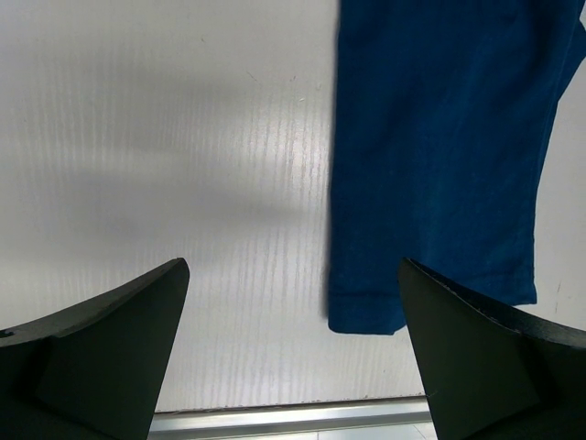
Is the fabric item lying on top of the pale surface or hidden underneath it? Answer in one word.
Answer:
Top
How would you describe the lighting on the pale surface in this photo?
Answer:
Uneven, with soft glare and shadows
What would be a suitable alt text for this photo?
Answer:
A robot gripper's two dark fingers hover above a pale, faintly grained surface with a piece of blue fabric on it.
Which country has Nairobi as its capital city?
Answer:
Nairobi is the capital of Kenya.
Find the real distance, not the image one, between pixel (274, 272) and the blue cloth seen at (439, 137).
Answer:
13.1 cm.
